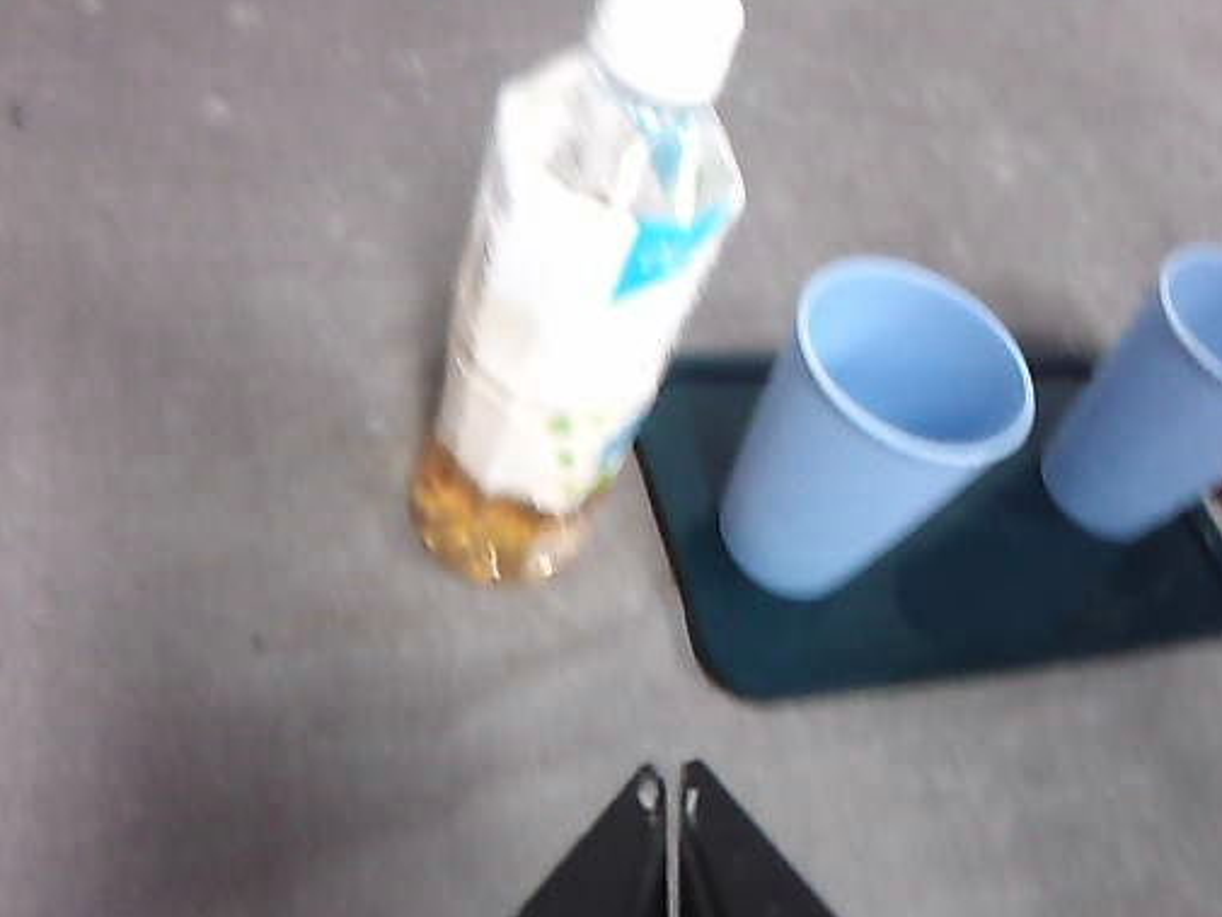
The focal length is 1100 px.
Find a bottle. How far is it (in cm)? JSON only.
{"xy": [611, 192], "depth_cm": 25.2}
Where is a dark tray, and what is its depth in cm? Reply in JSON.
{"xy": [998, 586], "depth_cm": 44.9}
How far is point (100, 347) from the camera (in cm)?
38.8
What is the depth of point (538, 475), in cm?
32.8
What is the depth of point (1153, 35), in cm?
78.3
